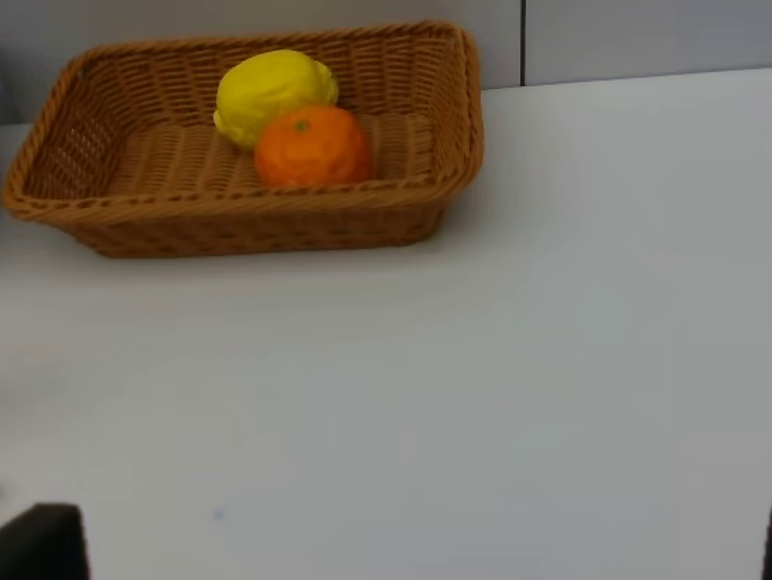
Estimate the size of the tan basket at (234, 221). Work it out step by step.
Physical span ≈ 29.9 cm
Edges: (15, 158), (482, 129)
Span in the image = √((482 − 15)² + (158 − 129)²) = 468 px
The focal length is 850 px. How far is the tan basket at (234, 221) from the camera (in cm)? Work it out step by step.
Depth = focal length × physical span / span in the image = 850 × 29.9 / 468 = 54.3 cm
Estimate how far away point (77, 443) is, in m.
0.481
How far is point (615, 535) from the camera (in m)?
0.405
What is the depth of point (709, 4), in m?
0.633
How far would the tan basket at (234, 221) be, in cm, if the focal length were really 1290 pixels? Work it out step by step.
Depth = focal length × physical span / span in the image = 1290 × 29.9 / 468 = 82.4 cm
